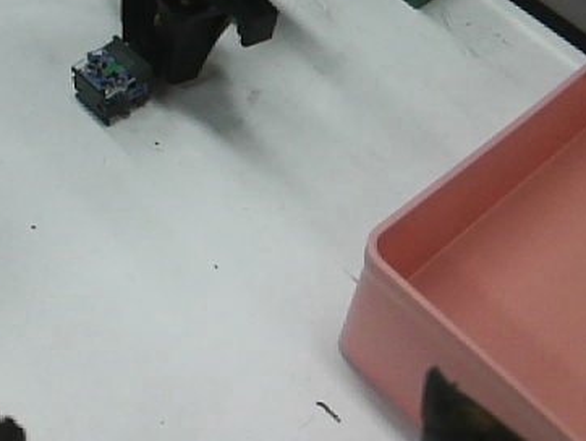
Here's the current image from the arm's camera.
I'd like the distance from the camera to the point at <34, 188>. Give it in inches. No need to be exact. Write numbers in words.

Eighteen inches

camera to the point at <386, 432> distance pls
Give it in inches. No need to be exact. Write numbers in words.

Sixteen inches

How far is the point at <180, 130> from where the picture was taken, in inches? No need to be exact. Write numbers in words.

Twenty inches

